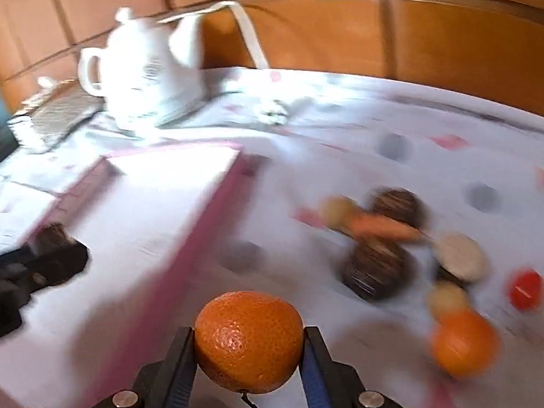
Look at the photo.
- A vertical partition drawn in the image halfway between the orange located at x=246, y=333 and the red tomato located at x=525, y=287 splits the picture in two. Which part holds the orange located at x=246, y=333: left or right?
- Left
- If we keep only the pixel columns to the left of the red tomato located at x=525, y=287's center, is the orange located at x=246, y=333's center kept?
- Yes
